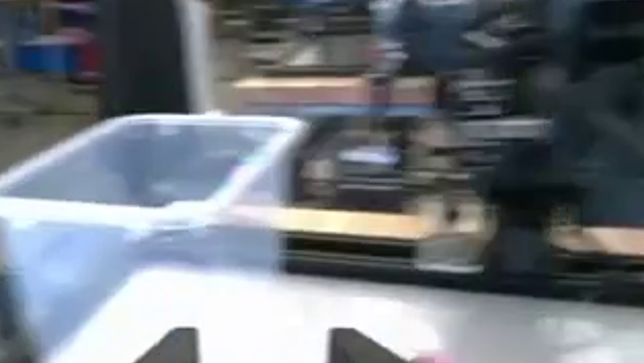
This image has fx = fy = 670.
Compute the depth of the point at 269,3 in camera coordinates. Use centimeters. Somewhere near 441.3 cm.
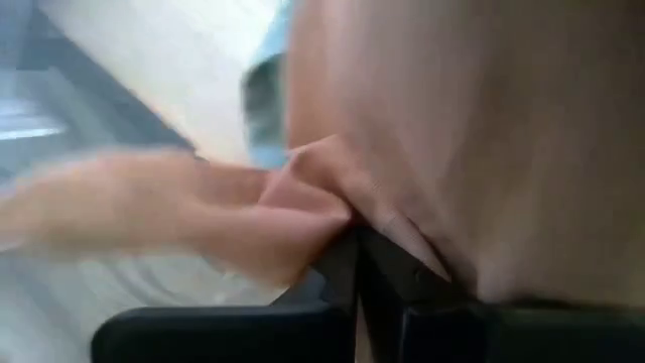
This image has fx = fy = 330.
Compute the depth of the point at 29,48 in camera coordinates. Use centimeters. Somewhere near 25.6 cm.
